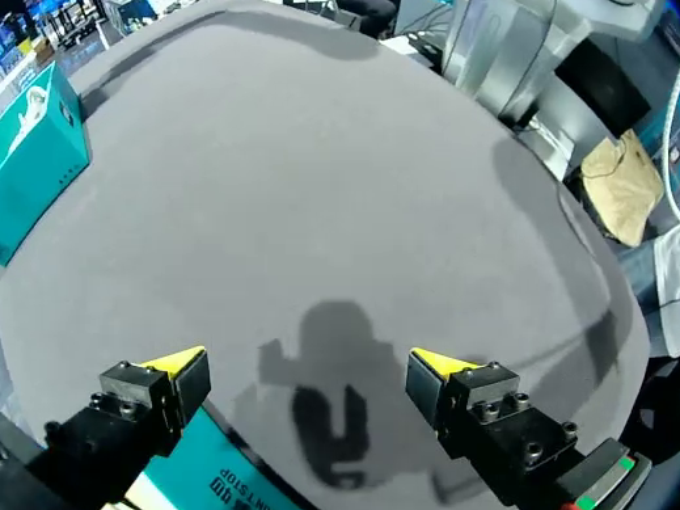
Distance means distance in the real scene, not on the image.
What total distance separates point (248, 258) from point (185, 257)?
0.08m

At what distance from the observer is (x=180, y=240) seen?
282 mm

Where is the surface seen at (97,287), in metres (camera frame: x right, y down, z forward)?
(-0.305, 0.043, 0.249)

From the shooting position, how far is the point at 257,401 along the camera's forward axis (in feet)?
0.77

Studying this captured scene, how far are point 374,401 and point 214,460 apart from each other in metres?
0.16

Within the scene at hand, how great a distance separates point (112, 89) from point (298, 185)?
21.53 inches

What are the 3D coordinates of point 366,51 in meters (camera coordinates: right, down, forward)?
(0.059, -0.398, 0.437)

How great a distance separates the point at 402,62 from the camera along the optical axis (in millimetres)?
434

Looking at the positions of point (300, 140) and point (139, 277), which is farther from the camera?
point (300, 140)

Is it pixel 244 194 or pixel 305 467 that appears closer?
pixel 305 467

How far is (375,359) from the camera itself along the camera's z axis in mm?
260

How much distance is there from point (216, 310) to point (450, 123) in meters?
0.42

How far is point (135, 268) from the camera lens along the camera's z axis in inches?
10.42

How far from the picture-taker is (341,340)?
0.26m

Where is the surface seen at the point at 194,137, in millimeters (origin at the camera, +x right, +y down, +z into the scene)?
(-207, -171, 334)

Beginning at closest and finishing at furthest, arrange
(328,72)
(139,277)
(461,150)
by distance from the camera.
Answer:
(139,277)
(461,150)
(328,72)

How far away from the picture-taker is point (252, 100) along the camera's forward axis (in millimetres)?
365

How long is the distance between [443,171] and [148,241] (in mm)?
388

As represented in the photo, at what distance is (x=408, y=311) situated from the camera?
27.8 cm

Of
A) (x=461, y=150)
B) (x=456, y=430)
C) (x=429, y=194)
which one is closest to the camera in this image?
(x=456, y=430)

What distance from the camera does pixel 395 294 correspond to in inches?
11.15

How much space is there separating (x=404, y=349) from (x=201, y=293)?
0.718 ft

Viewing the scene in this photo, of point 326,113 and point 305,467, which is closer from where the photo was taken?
point 305,467
